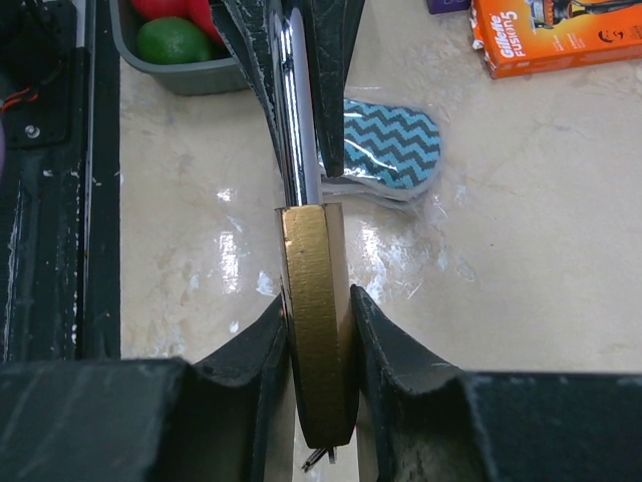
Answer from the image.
**Question:** What is the depth value of the surface at <546, 132>?
**Answer:** 0.407 metres from the camera.

**Question:** I need the actual distance from the surface at <267, 91> to the surface at <337, 86>, not the on-screen one.
**Answer:** Approximately 0.020 metres.

**Question:** How far does the surface at <435, 274> sit from the surface at <31, 66>?
**Answer:** Straight line: 0.477 metres.

**Question:** I want to know how far the surface at <337, 86> is from the camera.
**Answer:** 0.110 metres, roughly.

**Question:** What distance is the surface at <386, 269> from the camera at?
**Answer:** The depth is 0.372 metres.

